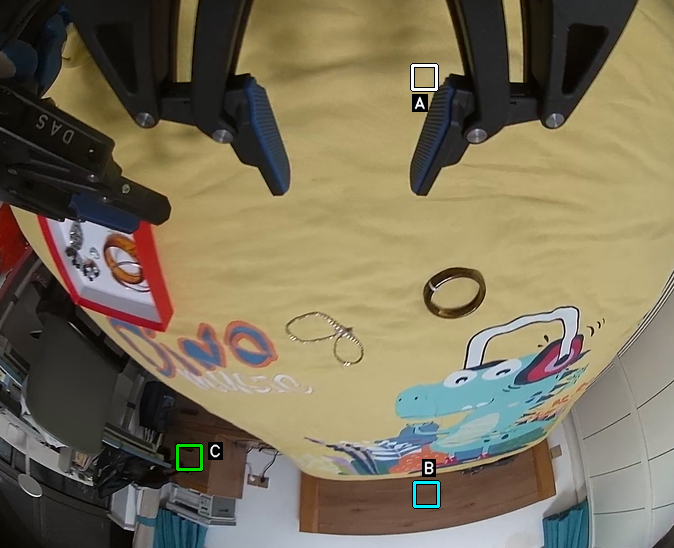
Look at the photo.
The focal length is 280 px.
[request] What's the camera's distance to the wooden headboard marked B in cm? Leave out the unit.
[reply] 117.1
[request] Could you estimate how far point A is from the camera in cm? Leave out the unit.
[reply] 15.9
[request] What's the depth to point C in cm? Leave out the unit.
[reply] 129.3
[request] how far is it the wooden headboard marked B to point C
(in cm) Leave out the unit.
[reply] 144.6
